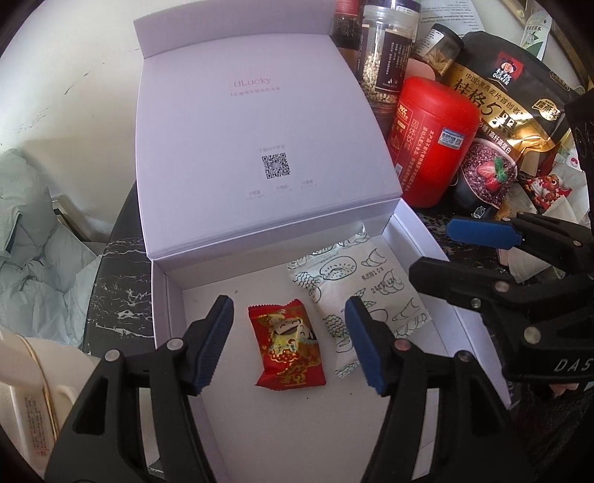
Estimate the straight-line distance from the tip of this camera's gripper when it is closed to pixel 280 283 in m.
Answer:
0.071

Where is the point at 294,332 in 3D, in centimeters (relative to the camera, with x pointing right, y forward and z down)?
(0.3, 14.9, 6.5)

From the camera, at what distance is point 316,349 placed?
6.02 inches

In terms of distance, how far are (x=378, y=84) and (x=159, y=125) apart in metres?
0.227

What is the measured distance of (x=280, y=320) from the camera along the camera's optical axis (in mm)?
153

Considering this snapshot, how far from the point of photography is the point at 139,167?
0.489 ft

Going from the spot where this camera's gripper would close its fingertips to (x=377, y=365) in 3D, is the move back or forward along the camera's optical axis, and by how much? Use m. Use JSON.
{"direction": "back", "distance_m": 0.063}

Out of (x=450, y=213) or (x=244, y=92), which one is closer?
(x=244, y=92)

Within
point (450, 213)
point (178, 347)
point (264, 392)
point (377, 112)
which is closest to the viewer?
point (178, 347)

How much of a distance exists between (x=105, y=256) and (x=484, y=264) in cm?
48.4

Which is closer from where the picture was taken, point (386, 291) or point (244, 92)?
point (386, 291)

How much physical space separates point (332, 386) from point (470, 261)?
0.225 meters

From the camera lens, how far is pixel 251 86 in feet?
0.565

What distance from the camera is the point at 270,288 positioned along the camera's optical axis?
0.198 metres

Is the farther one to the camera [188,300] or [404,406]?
[188,300]

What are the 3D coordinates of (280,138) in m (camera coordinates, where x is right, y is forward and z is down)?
(-0.008, 0.172, -0.080)

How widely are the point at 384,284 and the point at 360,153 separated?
113 mm

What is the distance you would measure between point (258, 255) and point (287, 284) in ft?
0.122

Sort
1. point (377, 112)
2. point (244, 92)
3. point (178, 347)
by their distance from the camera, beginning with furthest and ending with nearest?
point (377, 112)
point (244, 92)
point (178, 347)

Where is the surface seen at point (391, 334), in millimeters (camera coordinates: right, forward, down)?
(41, 81, 39)

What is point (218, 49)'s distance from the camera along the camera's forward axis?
171 millimetres

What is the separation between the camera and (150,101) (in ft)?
0.506

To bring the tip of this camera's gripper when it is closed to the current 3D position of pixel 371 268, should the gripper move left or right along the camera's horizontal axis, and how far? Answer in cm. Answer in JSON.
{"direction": "right", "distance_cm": 6.0}

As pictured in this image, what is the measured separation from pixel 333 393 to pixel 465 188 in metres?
0.294

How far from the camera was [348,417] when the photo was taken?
13.2 centimetres

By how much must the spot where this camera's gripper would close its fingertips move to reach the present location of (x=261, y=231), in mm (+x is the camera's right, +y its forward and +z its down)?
(-20, 35, -40)

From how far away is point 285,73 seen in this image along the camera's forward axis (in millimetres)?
180
